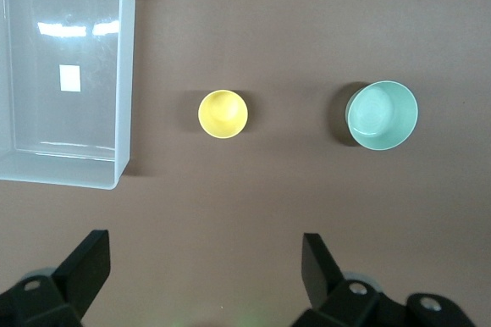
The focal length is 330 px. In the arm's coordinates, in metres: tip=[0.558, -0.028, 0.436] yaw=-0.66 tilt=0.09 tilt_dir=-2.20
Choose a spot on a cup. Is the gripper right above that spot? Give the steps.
Cup: at (223, 113)
Spot straight below the gripper: (220, 117)
Error right in the image ≈ 0.004 m
Error up in the image ≈ 0.007 m
Image right, in the arm's axes = (cos(yaw), sin(yaw)) = (cos(-0.66), sin(-0.66)) = (0.790, -0.613)
Image up, in the arm's axes = (-sin(yaw), cos(yaw)) = (0.613, 0.790)
Move = error right * image right + error up * image up = 0.004 * (0.790, -0.613) + 0.007 * (0.613, 0.790) = (0.007, 0.003) m
New position = tip + move = (0.558, -0.028) + (0.007, 0.003) = (0.565, -0.025) m
Length of the move = sqrt(0.007^2 + 0.003^2) = 0.008 m
Lined up (within 0.02 m)? 0.008 < 0.02, so yes
